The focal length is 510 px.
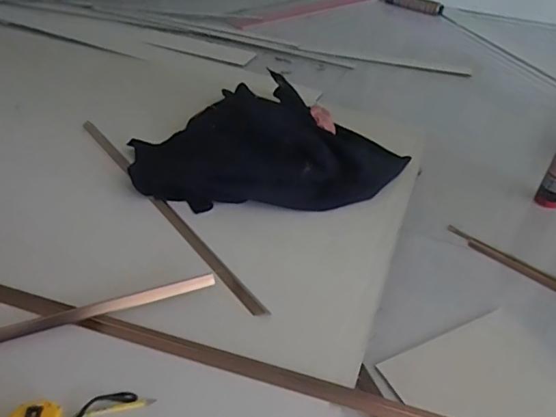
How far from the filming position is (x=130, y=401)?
672 millimetres

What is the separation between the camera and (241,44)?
1.84 meters

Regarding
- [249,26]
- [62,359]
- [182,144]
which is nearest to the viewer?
[62,359]

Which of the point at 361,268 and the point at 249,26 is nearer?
the point at 361,268

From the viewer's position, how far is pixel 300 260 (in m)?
0.89

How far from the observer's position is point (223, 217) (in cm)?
98.6

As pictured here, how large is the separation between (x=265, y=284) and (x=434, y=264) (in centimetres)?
39.8

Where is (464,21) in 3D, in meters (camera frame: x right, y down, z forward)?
(0.788, -0.790, 2.152)

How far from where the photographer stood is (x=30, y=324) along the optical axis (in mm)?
742

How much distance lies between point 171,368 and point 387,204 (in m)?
0.53

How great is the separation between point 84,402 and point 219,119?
647 mm

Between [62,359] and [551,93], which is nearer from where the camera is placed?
[62,359]

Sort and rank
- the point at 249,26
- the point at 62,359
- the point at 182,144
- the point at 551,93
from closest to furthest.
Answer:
the point at 62,359, the point at 182,144, the point at 551,93, the point at 249,26

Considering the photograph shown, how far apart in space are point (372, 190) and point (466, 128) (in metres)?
0.96

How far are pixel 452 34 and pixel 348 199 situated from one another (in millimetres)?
1246

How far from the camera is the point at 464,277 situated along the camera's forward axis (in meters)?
1.05

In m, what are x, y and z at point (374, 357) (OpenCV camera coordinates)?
(0.172, 0.265, 0.903)

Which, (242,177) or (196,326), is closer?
(196,326)

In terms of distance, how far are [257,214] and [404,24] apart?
1393mm

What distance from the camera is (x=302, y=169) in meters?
1.01

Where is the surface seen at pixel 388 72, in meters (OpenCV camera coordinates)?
(0.401, -0.492, 1.836)

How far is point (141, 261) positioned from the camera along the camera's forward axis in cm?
104.2

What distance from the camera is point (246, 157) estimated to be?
40.80 inches
